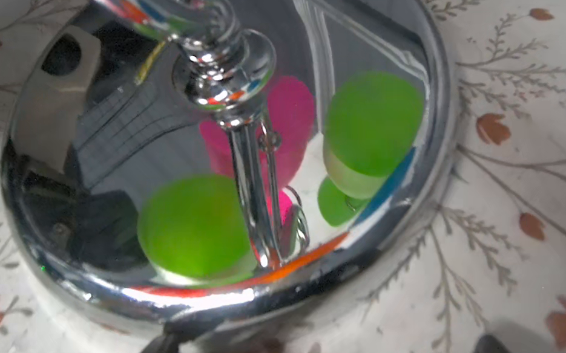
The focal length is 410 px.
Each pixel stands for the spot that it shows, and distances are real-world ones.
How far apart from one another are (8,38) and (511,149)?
0.21 metres

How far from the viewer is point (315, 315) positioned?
0.11 metres

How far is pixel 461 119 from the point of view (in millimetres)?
128

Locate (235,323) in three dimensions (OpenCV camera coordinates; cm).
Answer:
(-1.0, 3.0, 9.8)

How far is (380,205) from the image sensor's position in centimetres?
10.0

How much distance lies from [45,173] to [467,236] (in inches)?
4.88

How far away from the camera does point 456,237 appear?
0.11 meters

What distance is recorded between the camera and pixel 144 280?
105 mm

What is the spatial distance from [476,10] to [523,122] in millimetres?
51

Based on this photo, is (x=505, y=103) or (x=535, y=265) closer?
(x=535, y=265)

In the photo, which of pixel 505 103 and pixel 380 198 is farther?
pixel 505 103

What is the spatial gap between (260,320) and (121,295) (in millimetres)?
33

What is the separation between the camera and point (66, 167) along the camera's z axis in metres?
0.13

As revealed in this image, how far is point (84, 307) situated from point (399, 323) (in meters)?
0.08

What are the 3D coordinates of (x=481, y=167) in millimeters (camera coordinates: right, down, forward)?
(61, -3, 120)

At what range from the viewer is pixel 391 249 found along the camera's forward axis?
0.10 m

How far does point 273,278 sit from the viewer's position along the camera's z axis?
0.10 meters

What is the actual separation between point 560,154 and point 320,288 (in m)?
0.08

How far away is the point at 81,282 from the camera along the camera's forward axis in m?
0.11

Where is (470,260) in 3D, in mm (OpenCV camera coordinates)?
(51, 21, 110)
